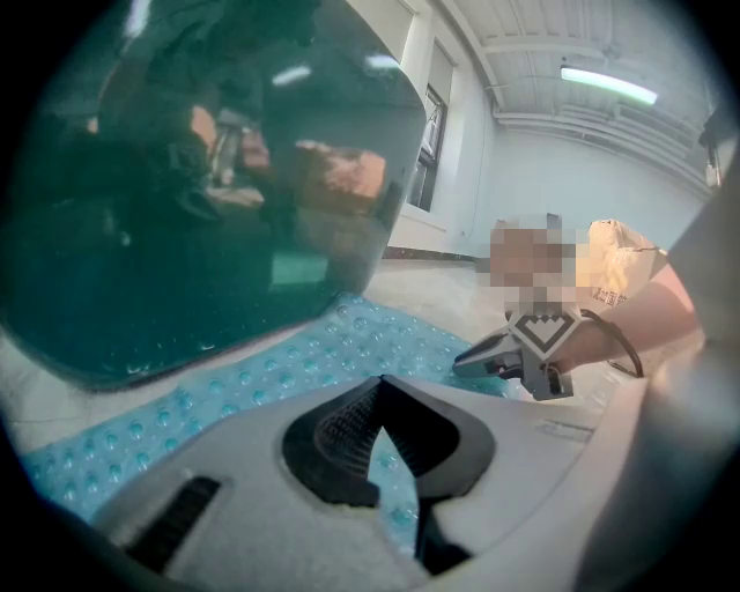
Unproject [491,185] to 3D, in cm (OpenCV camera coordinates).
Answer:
(178.4, -165.3, 208.1)

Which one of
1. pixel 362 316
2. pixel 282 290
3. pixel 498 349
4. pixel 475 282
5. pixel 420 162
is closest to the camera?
pixel 498 349

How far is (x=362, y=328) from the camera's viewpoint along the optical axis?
339 mm

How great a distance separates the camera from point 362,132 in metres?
0.22

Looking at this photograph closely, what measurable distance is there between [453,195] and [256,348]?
2051 millimetres

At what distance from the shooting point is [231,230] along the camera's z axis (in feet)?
0.51

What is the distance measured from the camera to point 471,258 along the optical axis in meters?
2.63

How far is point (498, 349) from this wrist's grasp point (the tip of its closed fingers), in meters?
0.20

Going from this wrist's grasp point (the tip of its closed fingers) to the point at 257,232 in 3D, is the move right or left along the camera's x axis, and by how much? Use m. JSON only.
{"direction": "left", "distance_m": 0.150}

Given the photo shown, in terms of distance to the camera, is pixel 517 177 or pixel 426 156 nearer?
pixel 426 156

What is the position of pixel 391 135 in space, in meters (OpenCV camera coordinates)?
(0.034, -0.306, 0.266)

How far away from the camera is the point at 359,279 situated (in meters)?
0.42

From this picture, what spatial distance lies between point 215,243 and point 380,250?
1.201ft

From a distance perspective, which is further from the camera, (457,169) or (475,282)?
(457,169)

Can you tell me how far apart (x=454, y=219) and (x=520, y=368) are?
6.651 feet

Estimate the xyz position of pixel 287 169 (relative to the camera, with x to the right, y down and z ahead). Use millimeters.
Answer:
(-104, -151, 170)

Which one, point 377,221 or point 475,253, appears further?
point 475,253

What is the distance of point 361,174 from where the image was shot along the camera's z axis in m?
0.27

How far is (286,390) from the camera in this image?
0.647 feet

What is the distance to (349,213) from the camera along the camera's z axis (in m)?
0.29

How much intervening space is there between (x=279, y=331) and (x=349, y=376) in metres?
0.16

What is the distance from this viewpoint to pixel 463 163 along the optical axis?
1.50 metres

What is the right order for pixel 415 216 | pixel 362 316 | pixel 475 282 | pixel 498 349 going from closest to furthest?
pixel 498 349 → pixel 362 316 → pixel 475 282 → pixel 415 216

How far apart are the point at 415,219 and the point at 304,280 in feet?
4.24

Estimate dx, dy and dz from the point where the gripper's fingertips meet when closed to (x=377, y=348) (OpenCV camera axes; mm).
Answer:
(-1, 45, 198)

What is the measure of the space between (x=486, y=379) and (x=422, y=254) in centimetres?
147.0

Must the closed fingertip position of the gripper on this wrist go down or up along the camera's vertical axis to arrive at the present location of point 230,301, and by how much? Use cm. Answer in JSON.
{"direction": "up", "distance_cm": 4.5}
